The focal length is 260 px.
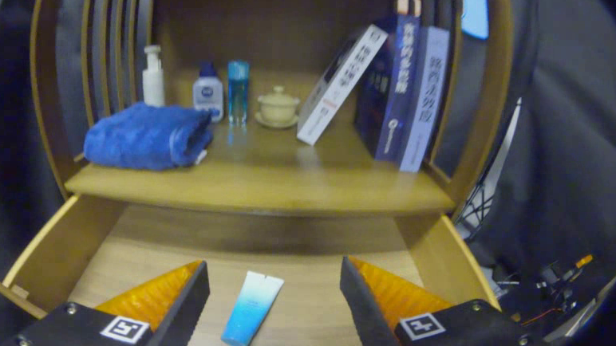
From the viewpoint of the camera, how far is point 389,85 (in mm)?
349

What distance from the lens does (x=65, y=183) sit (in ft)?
0.751

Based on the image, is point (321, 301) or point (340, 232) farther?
point (340, 232)

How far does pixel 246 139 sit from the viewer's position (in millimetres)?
436

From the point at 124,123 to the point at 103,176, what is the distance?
8.7 cm

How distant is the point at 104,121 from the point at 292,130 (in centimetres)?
33.6

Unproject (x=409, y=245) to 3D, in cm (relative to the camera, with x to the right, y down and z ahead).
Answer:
(15.4, 12.3, 35.7)

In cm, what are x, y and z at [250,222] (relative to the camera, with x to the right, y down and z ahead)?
(-8.4, 8.6, 37.8)

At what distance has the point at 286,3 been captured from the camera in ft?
1.402

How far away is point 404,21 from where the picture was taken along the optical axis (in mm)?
294

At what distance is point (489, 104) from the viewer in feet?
0.820

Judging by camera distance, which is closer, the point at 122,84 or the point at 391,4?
the point at 122,84

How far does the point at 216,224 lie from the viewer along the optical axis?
36.5cm

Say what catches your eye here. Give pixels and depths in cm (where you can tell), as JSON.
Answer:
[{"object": "lidded cup", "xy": [278, 107], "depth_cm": 44.7}, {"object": "pulled-open drawer", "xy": [53, 250]}, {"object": "blue towel", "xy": [147, 137], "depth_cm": 27.1}, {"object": "blue-and-white tube", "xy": [251, 308], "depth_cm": 24.5}, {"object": "countertop", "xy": [273, 182], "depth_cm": 31.8}]

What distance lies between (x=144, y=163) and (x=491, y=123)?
0.426 meters

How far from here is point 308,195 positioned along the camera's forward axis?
0.992 feet

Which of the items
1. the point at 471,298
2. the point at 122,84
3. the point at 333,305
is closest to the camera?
the point at 471,298

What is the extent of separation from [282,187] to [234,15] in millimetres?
425
